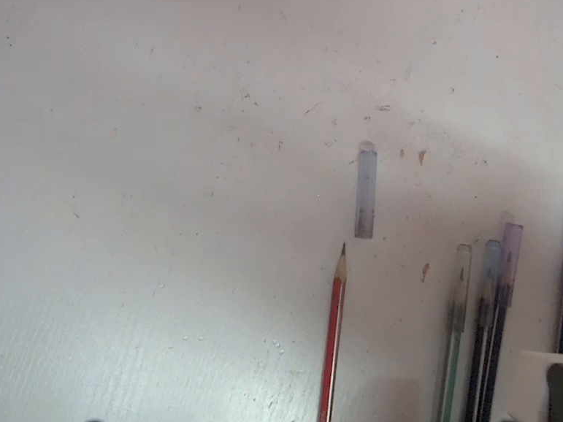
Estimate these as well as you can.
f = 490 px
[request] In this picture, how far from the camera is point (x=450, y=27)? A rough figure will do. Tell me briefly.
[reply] I'd say 0.28m.
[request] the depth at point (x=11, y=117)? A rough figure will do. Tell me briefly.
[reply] Around 0.26m.
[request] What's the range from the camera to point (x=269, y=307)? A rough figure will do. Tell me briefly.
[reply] Roughly 0.28m.
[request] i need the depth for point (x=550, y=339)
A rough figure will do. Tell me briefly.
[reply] Around 0.30m.
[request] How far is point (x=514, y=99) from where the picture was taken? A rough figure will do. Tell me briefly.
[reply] 0.29m or so.
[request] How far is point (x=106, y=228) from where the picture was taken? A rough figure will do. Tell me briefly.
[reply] 0.27m, roughly.
